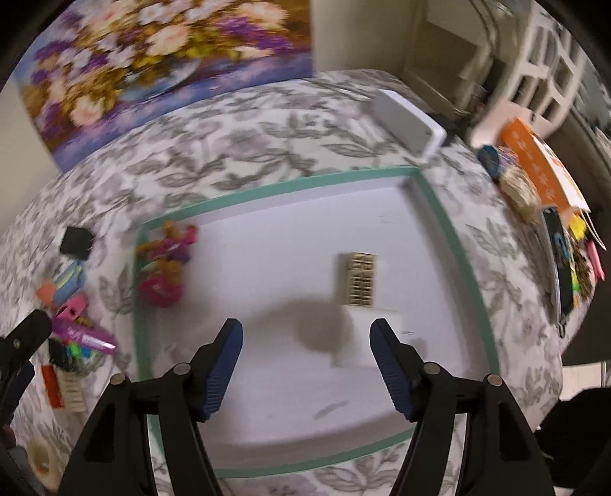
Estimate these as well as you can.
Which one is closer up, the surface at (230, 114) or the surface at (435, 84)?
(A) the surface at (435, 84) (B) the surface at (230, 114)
B

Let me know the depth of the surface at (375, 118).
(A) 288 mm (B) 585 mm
A

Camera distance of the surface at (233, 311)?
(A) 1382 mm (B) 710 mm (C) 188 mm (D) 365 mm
C

